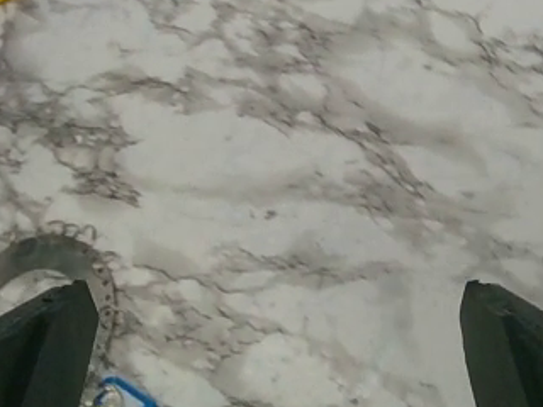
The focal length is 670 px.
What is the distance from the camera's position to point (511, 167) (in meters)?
0.416

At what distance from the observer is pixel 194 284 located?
45.0 cm

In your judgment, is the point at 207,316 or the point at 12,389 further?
the point at 207,316

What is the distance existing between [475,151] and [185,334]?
223 millimetres

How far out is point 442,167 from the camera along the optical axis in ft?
1.414

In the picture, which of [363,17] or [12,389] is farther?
[363,17]

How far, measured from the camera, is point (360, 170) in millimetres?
448

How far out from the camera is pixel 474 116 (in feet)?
1.445

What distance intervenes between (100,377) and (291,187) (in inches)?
7.04

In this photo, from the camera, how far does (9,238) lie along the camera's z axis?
51.8 cm

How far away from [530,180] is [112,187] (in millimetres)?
298

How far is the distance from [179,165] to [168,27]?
13.8 centimetres

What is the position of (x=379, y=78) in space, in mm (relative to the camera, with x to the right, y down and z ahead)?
(78, -90, 477)

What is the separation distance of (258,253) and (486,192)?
0.499 feet

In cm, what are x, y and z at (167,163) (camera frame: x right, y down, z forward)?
(-7.8, -3.0, 50.3)

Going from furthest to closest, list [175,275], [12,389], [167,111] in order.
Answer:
[167,111] > [175,275] > [12,389]

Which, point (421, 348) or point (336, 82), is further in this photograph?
point (336, 82)

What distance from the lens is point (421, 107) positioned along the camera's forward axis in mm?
456

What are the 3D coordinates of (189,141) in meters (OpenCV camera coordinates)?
(-0.062, -0.046, 0.506)

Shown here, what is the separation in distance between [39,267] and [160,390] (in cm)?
14.3

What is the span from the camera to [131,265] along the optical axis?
0.472m

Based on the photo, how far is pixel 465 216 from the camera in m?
0.411

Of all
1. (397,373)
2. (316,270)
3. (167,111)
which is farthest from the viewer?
(167,111)
